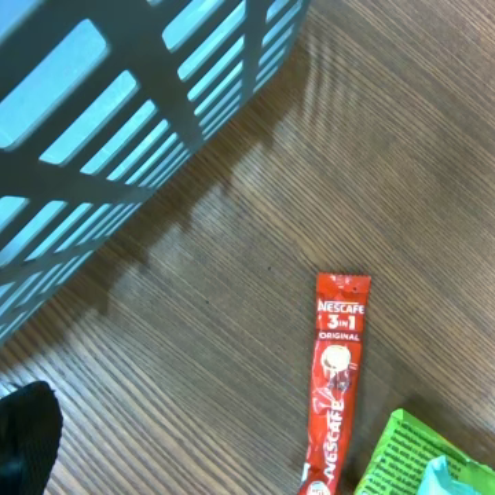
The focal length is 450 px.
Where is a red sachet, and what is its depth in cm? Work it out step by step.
Location: (343, 289)
Opposite edges: (312, 383), (355, 388)
Apparent size = sqrt((355 - 312)^2 + (388 - 383)^2) = 43 px
Physical size: about 2.8 cm
Depth = focal length * physical size / apparent size = 450 * 2.8 / 43 = 29.3 cm
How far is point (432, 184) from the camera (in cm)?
29.5
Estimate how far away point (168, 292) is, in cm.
28.7
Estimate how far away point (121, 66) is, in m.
0.11
